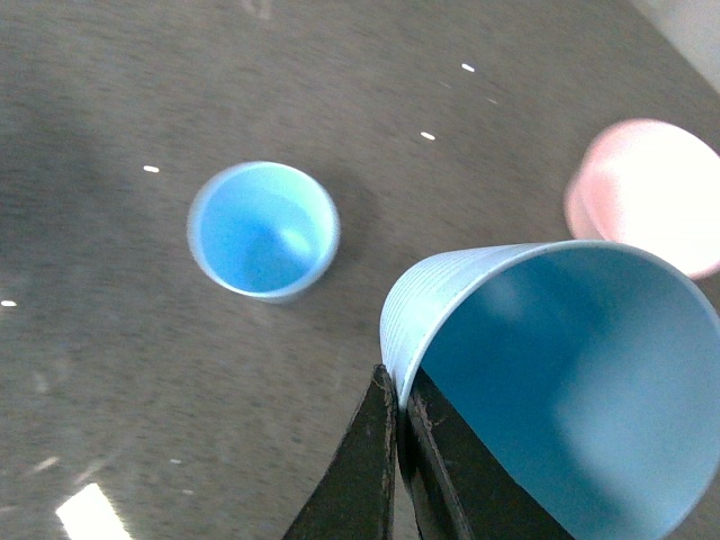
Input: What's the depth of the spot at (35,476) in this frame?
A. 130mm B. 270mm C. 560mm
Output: B. 270mm
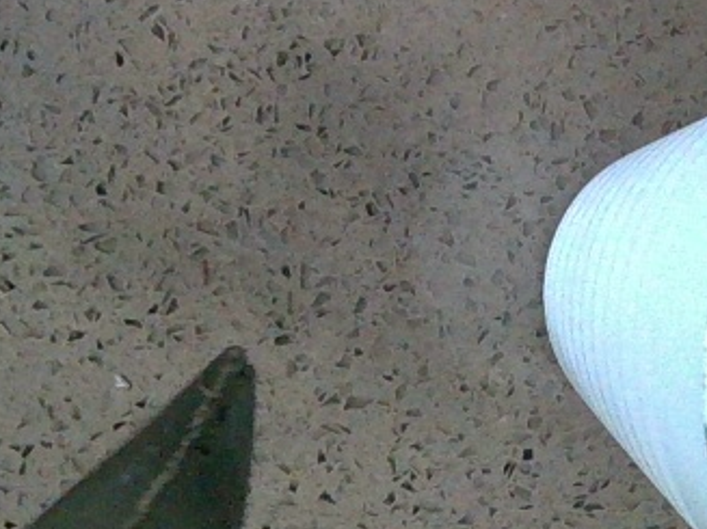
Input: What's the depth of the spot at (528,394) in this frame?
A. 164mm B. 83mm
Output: A. 164mm
